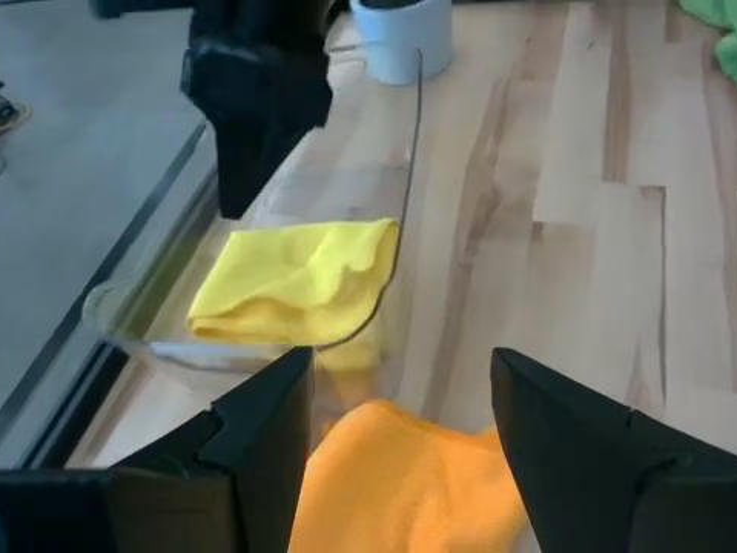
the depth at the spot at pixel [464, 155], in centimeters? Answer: 42.8 cm.
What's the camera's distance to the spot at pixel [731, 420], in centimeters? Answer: 26.5 cm.
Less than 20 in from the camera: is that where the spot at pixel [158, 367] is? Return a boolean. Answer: True
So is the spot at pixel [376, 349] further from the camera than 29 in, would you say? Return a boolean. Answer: False
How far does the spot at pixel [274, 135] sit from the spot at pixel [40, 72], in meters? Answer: 3.445 m.
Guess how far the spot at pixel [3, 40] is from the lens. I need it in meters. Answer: 3.288 m.
